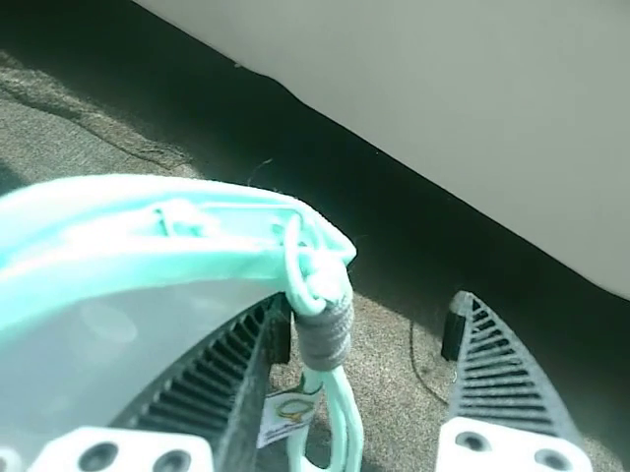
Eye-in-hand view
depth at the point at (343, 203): 0.42 m
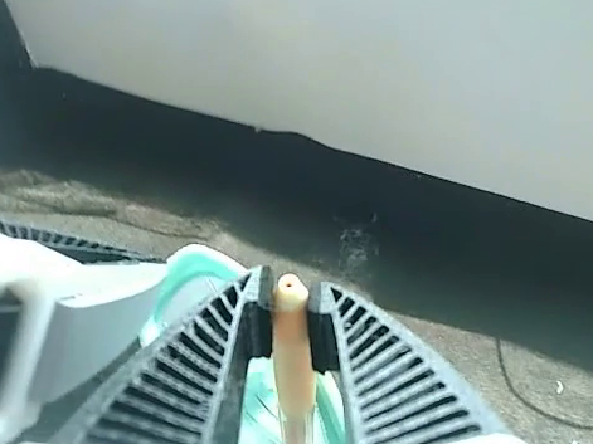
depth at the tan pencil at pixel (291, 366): 0.14 m
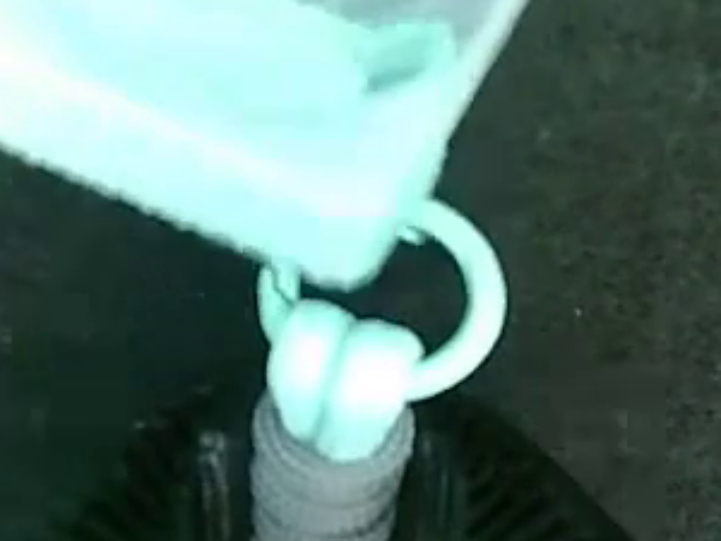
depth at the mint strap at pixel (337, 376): 0.11 m
